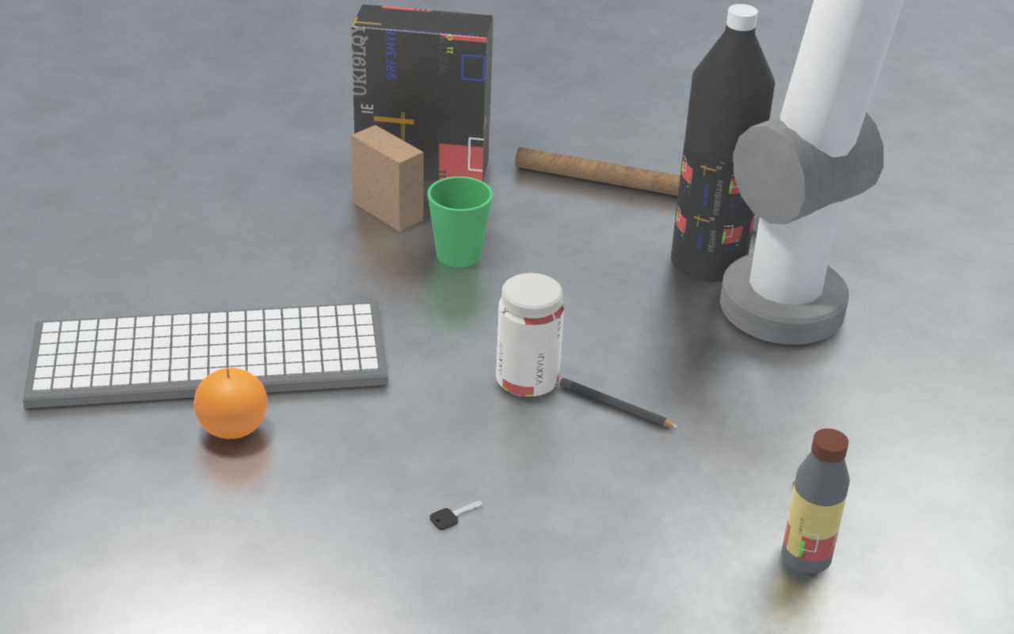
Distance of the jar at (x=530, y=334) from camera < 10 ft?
Yes.
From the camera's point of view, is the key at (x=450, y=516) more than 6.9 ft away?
No.
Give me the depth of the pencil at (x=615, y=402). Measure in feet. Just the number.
5.0
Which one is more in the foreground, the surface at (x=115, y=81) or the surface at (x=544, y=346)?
surface at (x=544, y=346)
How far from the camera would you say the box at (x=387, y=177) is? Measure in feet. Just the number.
5.7
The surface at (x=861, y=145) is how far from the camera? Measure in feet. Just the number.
5.0
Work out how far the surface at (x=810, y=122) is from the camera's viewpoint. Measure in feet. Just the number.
4.9
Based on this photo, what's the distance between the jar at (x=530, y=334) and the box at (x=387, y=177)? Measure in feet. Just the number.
1.2
